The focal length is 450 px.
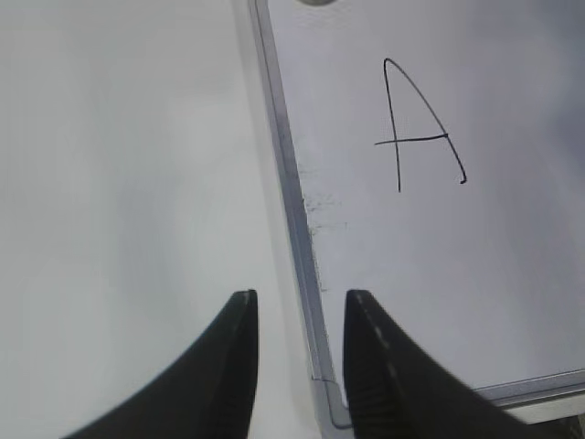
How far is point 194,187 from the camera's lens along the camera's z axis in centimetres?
40.0

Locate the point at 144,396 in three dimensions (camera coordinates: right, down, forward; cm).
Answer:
(-2.4, 3.1, 7.2)

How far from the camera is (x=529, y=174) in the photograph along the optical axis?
15.39 inches

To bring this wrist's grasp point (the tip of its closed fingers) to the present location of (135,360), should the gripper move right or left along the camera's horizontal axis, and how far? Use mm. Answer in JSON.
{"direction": "left", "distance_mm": 132}

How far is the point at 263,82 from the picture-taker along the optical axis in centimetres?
41.3

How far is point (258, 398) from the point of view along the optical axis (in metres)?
0.366

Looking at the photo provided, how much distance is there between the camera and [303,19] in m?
0.420

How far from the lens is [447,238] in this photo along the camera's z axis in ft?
1.250

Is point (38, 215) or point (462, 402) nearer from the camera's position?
point (462, 402)

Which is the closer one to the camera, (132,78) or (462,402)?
(462,402)

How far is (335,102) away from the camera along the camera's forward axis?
0.406 m

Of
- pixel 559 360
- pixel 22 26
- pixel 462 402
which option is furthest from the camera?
pixel 22 26

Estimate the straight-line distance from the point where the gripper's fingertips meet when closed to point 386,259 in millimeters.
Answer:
270

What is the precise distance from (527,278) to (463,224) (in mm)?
66

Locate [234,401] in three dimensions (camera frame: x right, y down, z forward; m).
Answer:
(-0.011, 0.037, 0.084)

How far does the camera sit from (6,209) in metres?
0.398

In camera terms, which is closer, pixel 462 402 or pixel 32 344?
pixel 462 402

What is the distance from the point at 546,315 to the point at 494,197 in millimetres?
104

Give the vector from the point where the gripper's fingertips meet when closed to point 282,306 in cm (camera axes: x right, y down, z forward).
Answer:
(-1.1, 5.1, 26.0)

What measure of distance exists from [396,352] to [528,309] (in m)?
0.336

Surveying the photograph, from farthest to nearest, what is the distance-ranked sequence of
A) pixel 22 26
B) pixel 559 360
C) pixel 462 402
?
pixel 22 26 > pixel 559 360 > pixel 462 402

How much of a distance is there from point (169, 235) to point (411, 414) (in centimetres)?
34.9

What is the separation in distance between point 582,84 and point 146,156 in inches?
15.58

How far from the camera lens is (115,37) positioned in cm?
42.7

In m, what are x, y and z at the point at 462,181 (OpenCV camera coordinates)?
(0.147, -0.020, 0.390)

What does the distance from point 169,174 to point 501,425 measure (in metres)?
0.371

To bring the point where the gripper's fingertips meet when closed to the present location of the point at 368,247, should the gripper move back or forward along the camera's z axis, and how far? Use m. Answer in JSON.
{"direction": "forward", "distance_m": 0.261}
